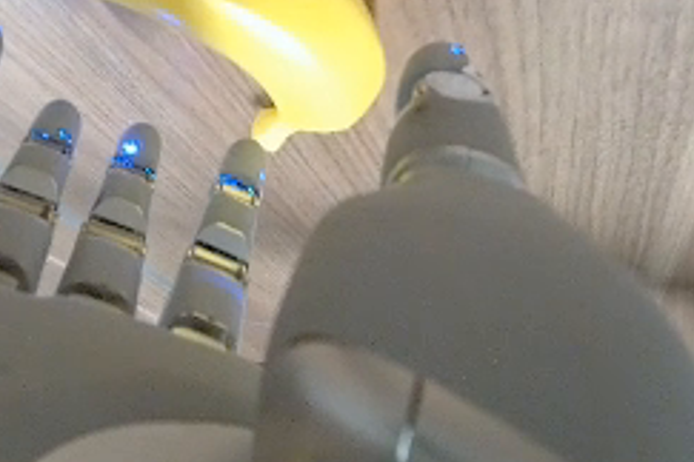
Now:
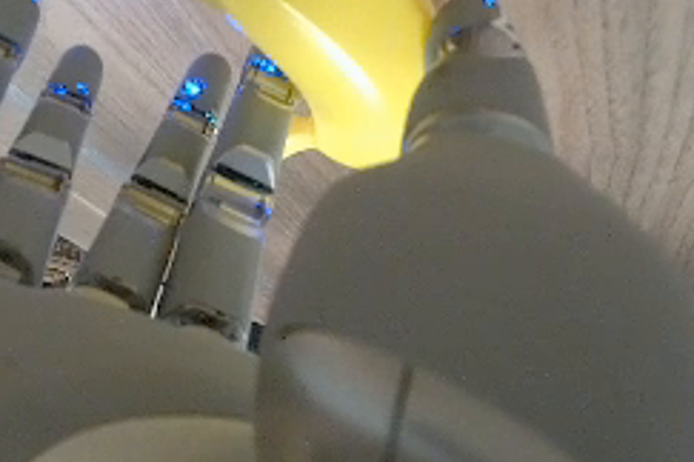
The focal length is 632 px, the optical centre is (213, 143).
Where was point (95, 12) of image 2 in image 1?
[14, 46]
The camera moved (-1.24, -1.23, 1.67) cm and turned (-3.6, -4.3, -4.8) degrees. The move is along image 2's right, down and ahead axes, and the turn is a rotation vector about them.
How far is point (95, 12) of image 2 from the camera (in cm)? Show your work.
Same point in image 1: (14, 46)
Lens distortion: small, but non-square pixels can throw off triangulation
Depth ~ 23.9 cm
